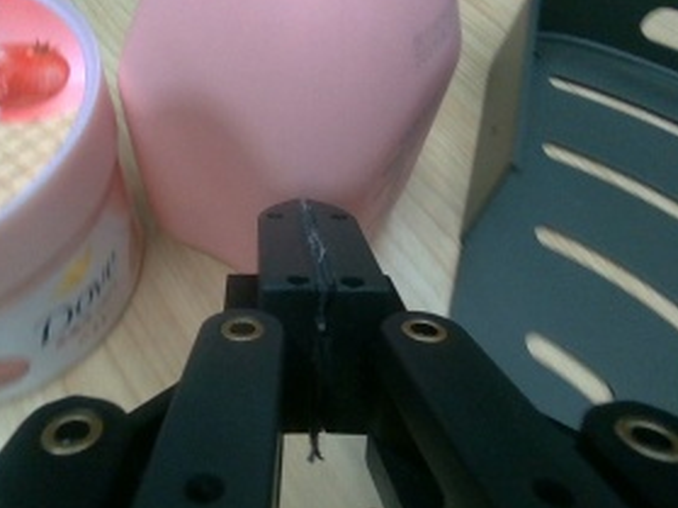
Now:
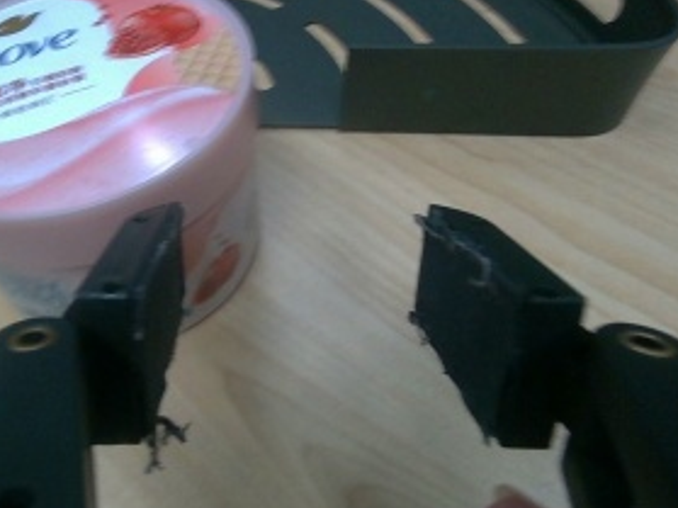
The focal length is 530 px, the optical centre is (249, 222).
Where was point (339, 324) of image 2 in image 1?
out of view
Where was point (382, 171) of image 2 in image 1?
out of view
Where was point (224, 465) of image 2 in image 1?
out of view
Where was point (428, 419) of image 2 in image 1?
out of view
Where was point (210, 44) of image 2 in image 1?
moved
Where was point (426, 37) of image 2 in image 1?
out of view
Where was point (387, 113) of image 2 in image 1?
out of view
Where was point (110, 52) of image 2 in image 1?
moved
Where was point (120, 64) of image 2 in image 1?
moved
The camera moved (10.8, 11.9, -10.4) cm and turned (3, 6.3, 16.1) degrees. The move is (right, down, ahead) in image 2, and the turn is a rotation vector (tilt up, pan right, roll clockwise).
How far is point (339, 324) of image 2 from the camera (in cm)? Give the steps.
Same point in image 1: out of view, so can't triangulate
Depth ≈ 16.5 cm
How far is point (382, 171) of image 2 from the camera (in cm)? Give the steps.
Same point in image 1: out of view, so can't triangulate
Depth ≈ 20.2 cm
